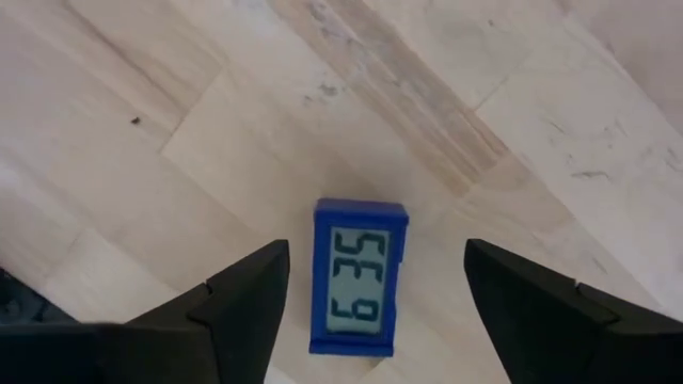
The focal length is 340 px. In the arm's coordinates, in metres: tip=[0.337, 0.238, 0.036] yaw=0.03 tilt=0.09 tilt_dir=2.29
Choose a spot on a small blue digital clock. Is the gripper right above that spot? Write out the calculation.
Small blue digital clock: pixel (359, 278)
Spot straight below the gripper: (374, 228)
Offset right in the picture ≈ -0.006 m
Offset up in the picture ≈ -0.022 m
Picture right, in the arm's axes = (cos(yaw), sin(yaw)) = (cos(0.03), sin(0.03)) = (1.000, 0.030)
Picture up, in the arm's axes = (-sin(yaw), cos(yaw)) = (-0.030, 1.000)
Move = offset right × picture right + offset up × picture up = -0.006 × (1.000, 0.030) + (-0.022) × (-0.030, 1.000) = (-0.005, -0.022) m
New position = tip + move = (0.337, 0.238) + (-0.005, -0.022) = (0.332, 0.216) m
Length of the move = √((-0.005)² + (-0.022)²) = 0.023 m
Lined up (within 0.02 m)? 0.023 ≥ 0.02, so no
